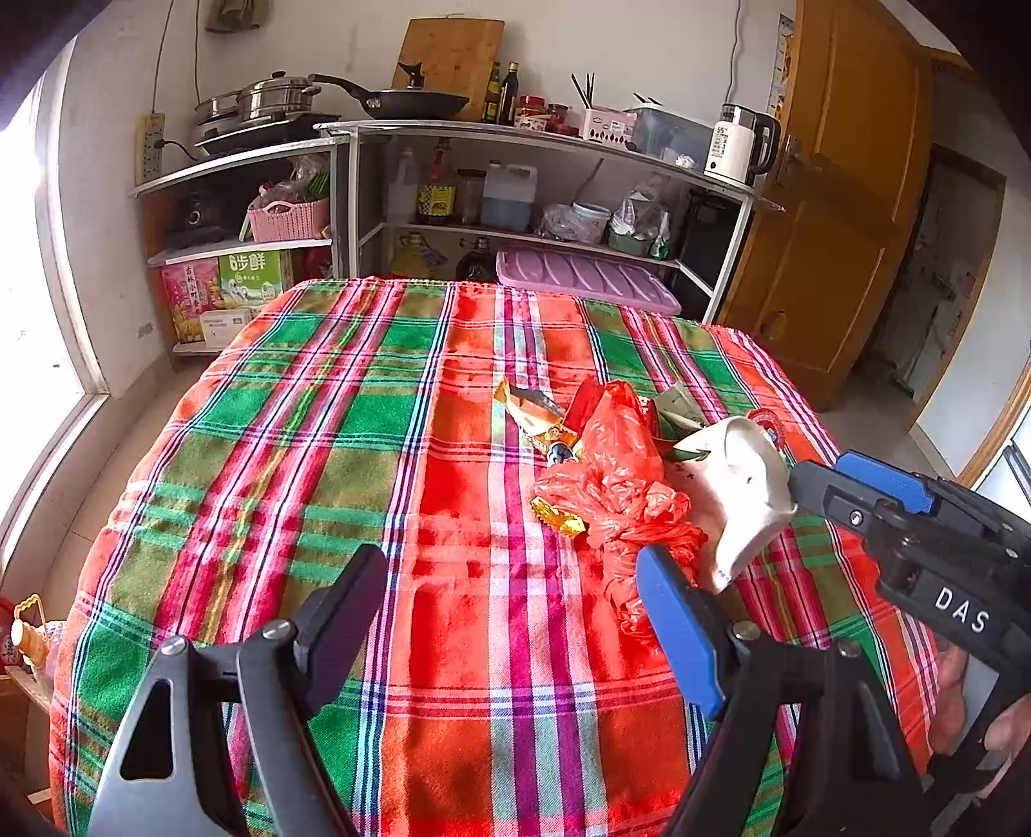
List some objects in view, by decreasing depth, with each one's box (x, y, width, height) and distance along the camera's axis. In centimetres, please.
1. dark glass bottle: [456, 236, 40, 45]; 120.7 cm
2. purple plastic lid: [496, 247, 184, 68]; 107.5 cm
3. clear plastic container: [454, 169, 32, 57]; 101.7 cm
4. clear plastic container: [481, 161, 56, 71]; 100.8 cm
5. clear plastic container: [387, 147, 32, 78]; 96.9 cm
6. clear plastic container: [628, 104, 85, 65]; 81.5 cm
7. pink plastic basket: [248, 198, 81, 45]; 74.2 cm
8. gold snack wrapper: [494, 379, 84, 77]; 22.5 cm
9. gold snack wrapper: [530, 496, 57, 42]; 18.6 cm
10. red plastic bag: [534, 381, 173, 259]; 16.2 cm

